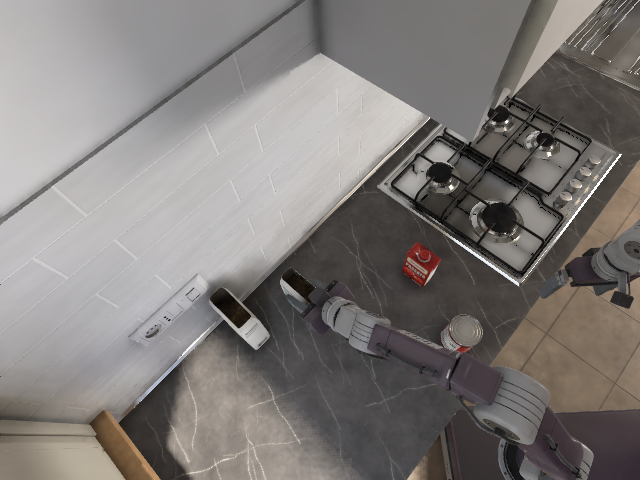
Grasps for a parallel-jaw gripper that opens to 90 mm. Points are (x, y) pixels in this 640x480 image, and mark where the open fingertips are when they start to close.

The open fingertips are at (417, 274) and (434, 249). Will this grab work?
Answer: Yes

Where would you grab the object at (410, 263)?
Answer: [[404, 253], [432, 274]]

